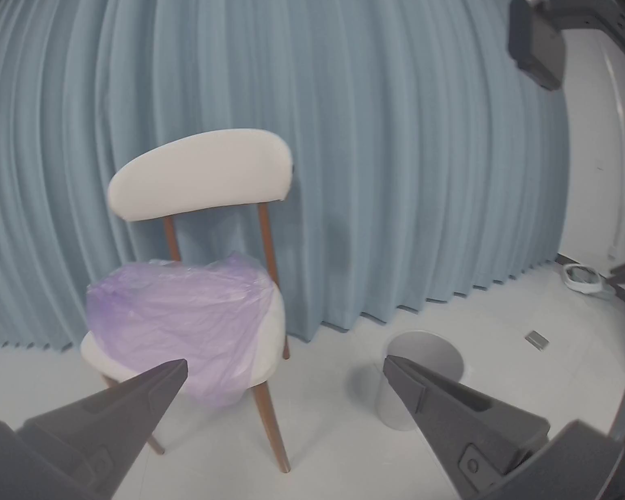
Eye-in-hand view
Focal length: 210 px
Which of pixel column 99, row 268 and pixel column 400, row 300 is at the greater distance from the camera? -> Pixel column 400, row 300.
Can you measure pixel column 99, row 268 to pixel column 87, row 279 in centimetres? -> 8.5 centimeters.
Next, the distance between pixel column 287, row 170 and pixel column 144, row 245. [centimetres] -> 48.6 centimeters.
